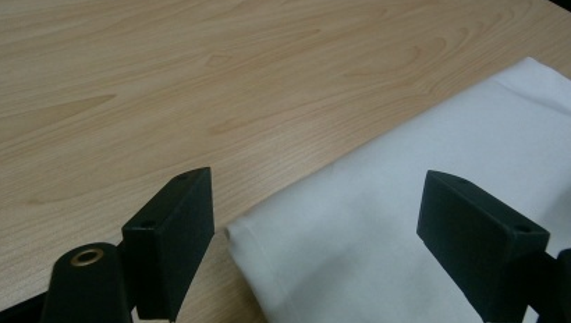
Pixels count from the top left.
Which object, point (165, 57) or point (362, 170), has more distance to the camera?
point (165, 57)
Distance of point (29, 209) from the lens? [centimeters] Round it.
13
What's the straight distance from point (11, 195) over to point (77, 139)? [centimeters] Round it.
4
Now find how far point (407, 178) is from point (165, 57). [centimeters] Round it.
18
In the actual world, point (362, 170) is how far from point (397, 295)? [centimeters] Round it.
6
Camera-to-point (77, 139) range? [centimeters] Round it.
16
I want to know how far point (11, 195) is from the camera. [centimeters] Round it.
14
